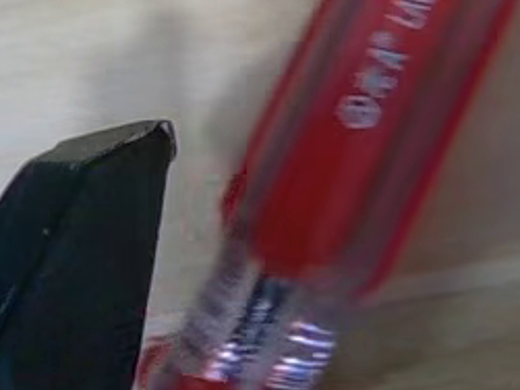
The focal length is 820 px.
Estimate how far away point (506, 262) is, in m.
0.11
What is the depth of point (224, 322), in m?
0.10
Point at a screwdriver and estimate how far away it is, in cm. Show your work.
Position in the image: (392, 94)
Endpoints: (274, 89), (437, 166)
Span in the image = sqrt((437 - 274)^2 + (166 - 89)^2) = 180 px
Real span: about 2.3 cm
Distance = focal length * real span / span in the image = 820 * 2.3 / 180 = 10.5 cm
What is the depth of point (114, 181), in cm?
8.5
